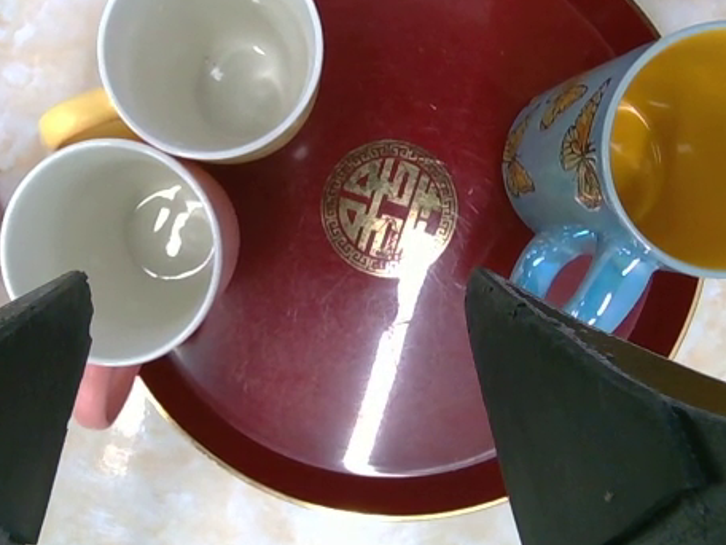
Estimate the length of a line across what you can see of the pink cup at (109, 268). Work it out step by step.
Real span ≈ 8.1 cm
Edge pixels: (19, 187), (186, 337)
Span in pixels = sqrt((186 - 19)^2 + (337 - 187)^2) = 224 px
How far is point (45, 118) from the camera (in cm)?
23.9
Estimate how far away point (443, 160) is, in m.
0.322
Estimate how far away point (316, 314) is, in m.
0.324
